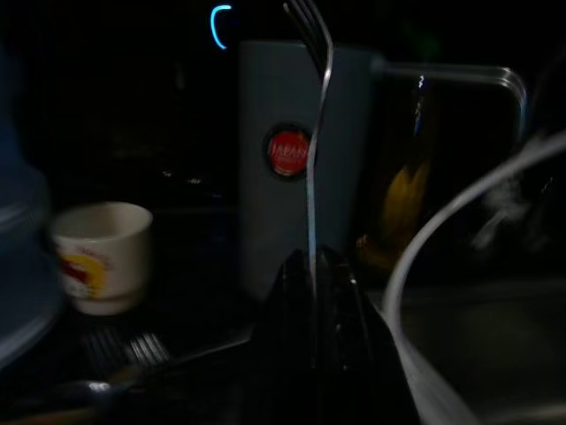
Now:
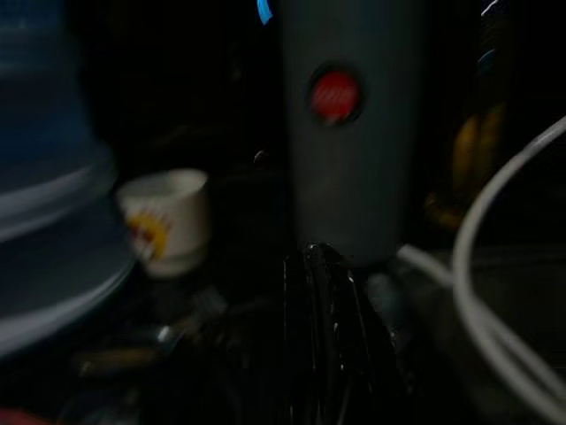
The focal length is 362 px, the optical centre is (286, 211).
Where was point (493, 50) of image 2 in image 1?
[423, 118]
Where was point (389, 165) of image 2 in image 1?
[333, 215]
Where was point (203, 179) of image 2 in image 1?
[146, 217]
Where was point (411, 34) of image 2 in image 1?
[359, 104]
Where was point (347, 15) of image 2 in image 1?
[305, 81]
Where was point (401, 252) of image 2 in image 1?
hidden
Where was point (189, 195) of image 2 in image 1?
[133, 234]
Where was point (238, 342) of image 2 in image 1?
[182, 394]
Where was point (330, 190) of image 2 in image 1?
[277, 236]
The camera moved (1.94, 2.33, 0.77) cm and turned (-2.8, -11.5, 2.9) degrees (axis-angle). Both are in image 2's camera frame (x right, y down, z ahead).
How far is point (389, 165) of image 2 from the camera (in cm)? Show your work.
Same point in image 1: (333, 215)
Lens distortion: small
Without the rotation = (333, 215) rotated by (2.8, 11.5, -2.9) degrees = (410, 193)
Parallax in y = 193 - 165 = 28 px
Pixels from centre = 193 - 211 = -18 px
Depth = (focal length * move down - pixels from centre * move ahead) / parallax = (362 * 2.33 - (-18) * 0.77) / 28 = (843.46 - (-13.86)) / 28 = 857.32 / 28 = 30.6 cm
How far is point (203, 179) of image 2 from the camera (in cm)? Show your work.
Same point in image 1: (146, 217)
Lens distortion: small
Without the rotation = (146, 217) rotated by (2.8, 11.5, -2.9) degrees = (224, 204)
Parallax in y = 204 - 179 = 25 px
Pixels from centre = 204 - 211 = -7 px
Depth = (focal length * move down - pixels from centre * move ahead) / parallax = (362 * 2.33 - (-7) * 0.77) / 25 = (843.46 - (-5.39)) / 25 = 848.85 / 25 = 34.0 cm
